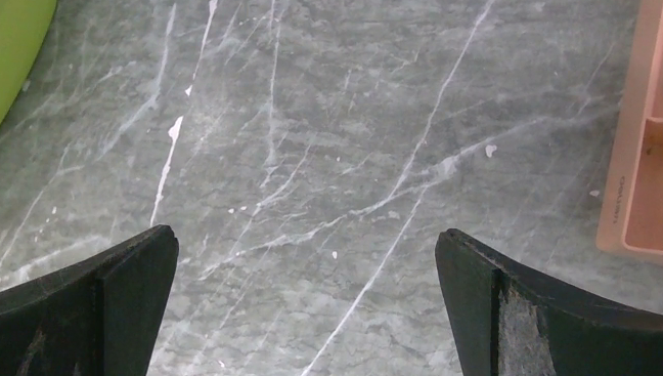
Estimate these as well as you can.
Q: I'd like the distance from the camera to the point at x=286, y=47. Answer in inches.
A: 15.0 in
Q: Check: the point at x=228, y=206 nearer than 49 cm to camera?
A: yes
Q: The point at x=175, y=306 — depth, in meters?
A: 0.360 m
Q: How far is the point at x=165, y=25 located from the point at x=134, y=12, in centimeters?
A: 3.8 cm
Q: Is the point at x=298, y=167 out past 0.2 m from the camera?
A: yes
